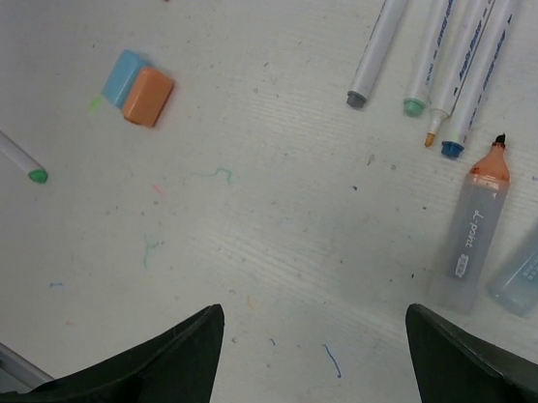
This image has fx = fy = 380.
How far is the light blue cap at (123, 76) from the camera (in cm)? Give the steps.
Real size: about 4.3 cm
Edge pixels: (107, 99), (141, 54)
Size in the image = sqrt((141 - 107)^2 + (99 - 54)^2) = 56 px
Distance from the camera = focal length * real size / size in the image = 380 * 4.3 / 56 = 29.2 cm
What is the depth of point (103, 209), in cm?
31.4
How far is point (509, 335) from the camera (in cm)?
21.9
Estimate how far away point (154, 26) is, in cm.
29.0
